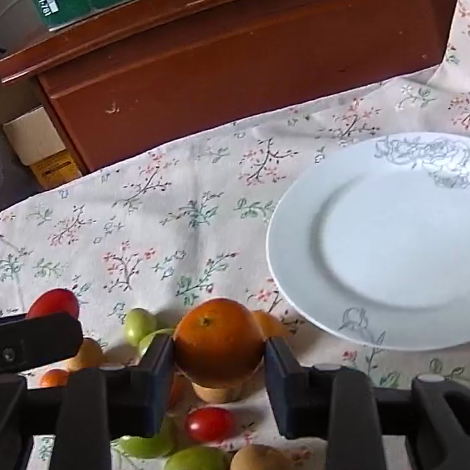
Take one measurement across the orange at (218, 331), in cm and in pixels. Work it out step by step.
True size ~ 2.7 cm
Endpoints: (218, 298), (218, 387)
Size in pixels = 387 - 298 = 89 px
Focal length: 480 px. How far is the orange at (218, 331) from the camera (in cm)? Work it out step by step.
Depth = focal length * true size / size in pixels = 480 * 2.7 / 89 = 14.6 cm
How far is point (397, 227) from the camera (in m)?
0.312
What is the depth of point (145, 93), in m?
0.453
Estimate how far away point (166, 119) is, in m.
0.472
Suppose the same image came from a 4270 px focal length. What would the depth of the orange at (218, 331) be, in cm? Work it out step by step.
Depth = focal length * true size / size in pixels = 4270 * 2.7 / 89 = 129.5 cm
